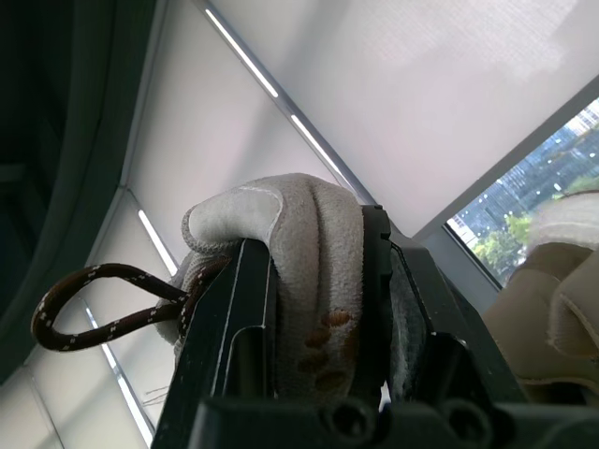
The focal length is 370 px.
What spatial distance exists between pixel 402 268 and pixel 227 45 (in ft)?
4.454

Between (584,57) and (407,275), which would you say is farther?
(584,57)

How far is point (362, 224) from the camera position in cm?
8.2

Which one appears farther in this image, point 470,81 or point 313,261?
point 470,81

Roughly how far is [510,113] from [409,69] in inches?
9.45

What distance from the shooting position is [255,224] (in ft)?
0.262

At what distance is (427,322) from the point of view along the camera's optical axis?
6.2 centimetres

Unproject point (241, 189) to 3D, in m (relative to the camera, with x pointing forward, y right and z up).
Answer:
(0.092, -0.015, 0.009)

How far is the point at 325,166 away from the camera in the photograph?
1027mm

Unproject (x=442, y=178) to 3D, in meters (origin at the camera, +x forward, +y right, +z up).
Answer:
(0.839, 0.330, 0.108)

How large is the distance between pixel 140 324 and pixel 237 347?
1.38 inches

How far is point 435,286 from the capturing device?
6.8cm

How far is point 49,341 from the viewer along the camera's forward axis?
81 millimetres

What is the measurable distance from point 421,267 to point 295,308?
2.7 centimetres

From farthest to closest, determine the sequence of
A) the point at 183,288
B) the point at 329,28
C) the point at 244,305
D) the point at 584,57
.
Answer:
the point at 329,28, the point at 584,57, the point at 183,288, the point at 244,305

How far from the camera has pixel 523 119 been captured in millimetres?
716

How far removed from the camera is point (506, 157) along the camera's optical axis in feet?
2.482

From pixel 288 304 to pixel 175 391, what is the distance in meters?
0.025

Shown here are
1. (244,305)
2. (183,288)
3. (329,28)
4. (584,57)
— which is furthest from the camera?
(329,28)

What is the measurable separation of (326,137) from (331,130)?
0.028 metres

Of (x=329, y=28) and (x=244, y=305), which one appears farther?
(x=329, y=28)

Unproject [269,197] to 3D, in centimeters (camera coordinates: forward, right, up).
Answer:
(8.1, -0.7, 0.6)

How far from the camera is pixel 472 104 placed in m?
0.766
